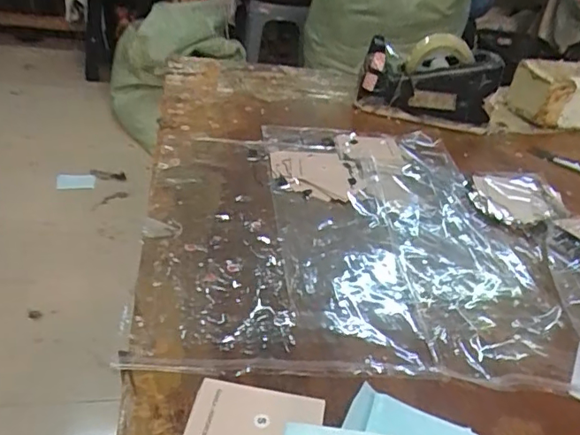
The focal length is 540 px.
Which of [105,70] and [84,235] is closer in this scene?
[84,235]

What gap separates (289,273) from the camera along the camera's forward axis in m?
0.473

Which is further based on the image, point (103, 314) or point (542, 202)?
point (103, 314)

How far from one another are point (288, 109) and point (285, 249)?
1.076 feet

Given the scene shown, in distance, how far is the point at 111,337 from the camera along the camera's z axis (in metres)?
1.224

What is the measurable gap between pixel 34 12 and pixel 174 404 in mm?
1510

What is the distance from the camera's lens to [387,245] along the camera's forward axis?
0.531 m

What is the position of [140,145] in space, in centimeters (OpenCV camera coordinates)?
(-47.2, -22.7, 173.1)

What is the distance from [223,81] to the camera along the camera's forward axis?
800mm

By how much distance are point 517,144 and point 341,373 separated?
1.747 feet

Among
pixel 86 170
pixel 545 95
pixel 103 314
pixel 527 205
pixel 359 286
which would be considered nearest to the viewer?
pixel 359 286

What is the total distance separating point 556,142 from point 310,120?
1.224ft

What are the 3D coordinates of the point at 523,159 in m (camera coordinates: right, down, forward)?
(0.332, -0.082, 0.759)

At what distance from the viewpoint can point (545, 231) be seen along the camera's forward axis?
0.580 m

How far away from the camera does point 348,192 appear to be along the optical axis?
600mm

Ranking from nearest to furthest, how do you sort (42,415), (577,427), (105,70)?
(577,427), (42,415), (105,70)

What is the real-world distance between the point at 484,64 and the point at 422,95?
95 millimetres

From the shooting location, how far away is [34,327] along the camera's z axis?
4.050ft

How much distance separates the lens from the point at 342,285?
466 millimetres

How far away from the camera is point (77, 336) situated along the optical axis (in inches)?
48.87

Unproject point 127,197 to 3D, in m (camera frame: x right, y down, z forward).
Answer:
(-0.479, -0.059, 1.627)

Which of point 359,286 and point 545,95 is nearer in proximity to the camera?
point 359,286

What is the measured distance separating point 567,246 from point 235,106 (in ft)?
1.463
